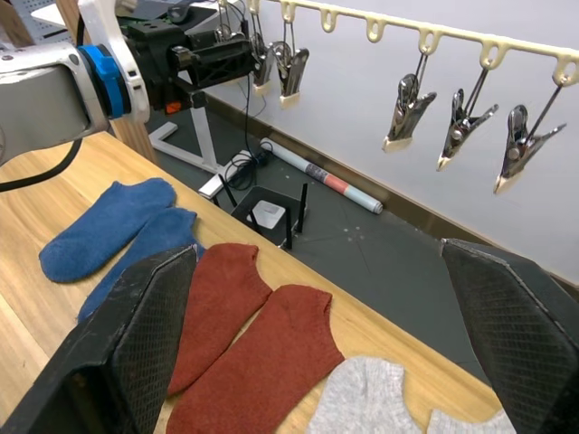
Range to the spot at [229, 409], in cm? roughly 29.6 cm
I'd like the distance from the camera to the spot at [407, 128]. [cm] roughly 23.6 cm
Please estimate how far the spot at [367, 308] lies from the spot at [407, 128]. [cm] roughly 20.1 cm
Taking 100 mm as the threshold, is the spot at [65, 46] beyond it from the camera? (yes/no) yes
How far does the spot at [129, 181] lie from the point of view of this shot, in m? roughly 0.505 m
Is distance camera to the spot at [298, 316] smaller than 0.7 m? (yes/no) yes
